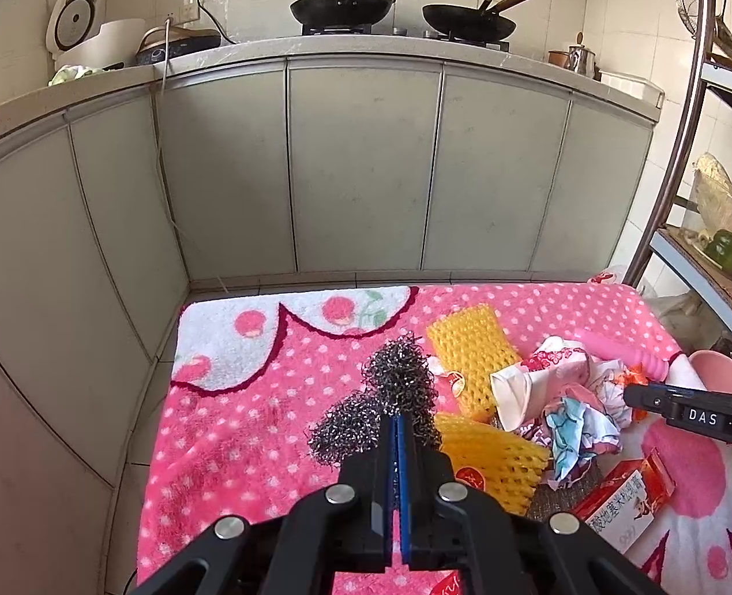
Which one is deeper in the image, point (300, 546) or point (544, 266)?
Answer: Point (544, 266)
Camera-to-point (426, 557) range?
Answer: Roughly 2.3 inches
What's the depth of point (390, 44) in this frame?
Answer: Roughly 28.2 inches
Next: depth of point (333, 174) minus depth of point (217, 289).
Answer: Roughly -7.7 inches
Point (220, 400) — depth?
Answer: Roughly 9.8 inches
